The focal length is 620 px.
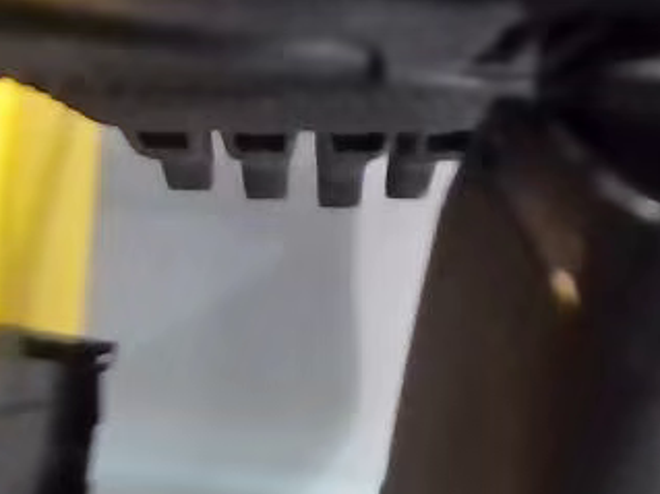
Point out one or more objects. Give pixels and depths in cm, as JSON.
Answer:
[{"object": "black housing", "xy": [636, 443], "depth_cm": 4.4}]

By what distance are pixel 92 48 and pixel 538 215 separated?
0.04 metres

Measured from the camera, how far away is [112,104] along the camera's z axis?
6.9 cm

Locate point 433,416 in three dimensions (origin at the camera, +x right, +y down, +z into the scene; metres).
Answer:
(0.011, 0.018, 0.066)

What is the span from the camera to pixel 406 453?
0.07 m

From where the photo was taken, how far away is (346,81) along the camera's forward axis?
61mm

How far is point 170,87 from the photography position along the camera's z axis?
0.212ft

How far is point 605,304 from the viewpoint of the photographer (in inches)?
1.75

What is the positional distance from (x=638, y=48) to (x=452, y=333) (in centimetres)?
3.1

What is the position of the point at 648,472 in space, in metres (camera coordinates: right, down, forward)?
(0.022, 0.016, 0.044)

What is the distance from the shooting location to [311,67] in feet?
0.19

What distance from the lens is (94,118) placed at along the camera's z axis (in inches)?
2.90

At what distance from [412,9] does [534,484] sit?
0.128ft

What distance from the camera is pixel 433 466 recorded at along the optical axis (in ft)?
0.21
